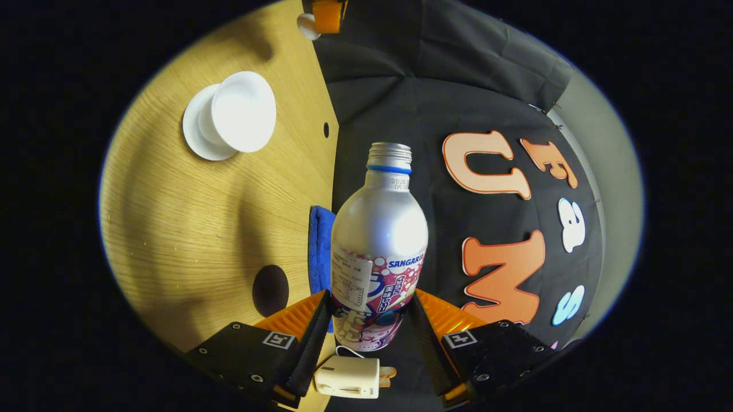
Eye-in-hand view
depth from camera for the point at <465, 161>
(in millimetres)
481 mm or so.
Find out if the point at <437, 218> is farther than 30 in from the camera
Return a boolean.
false
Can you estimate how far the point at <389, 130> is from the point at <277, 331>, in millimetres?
631 mm or so.
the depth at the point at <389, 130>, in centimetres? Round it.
Around 56 cm.
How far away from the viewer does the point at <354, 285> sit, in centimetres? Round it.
Approximately 9 cm.
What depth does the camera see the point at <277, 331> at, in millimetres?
It's roughly 68 mm from the lens.
